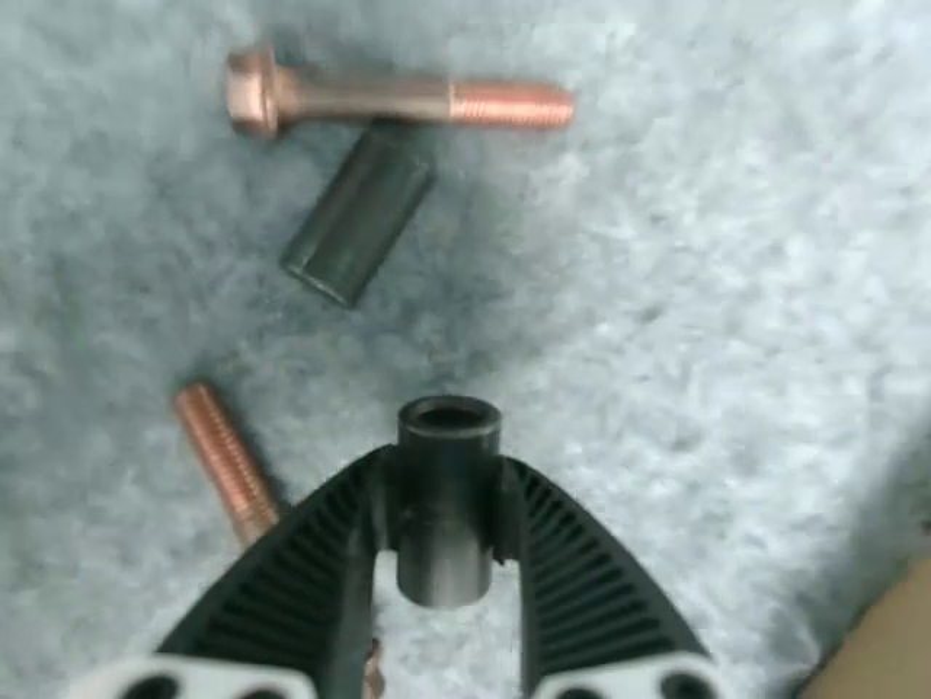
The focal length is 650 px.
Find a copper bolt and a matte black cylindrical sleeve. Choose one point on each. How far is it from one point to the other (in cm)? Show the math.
Copper bolt: at (269, 95), depth ≈ 12.9 cm
Matte black cylindrical sleeve: at (346, 236), depth ≈ 13.2 cm
Difference in the image plane ≈ 3.1 cm
Depth difference = 13.2 − 12.9 = 0.3 cm
Total distance = √(difference in the image plane² + depth difference²) = √(3.1² + 0.3²) = 3.1 cm
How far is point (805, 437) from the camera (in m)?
0.168
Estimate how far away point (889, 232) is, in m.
0.175
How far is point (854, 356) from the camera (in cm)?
17.2
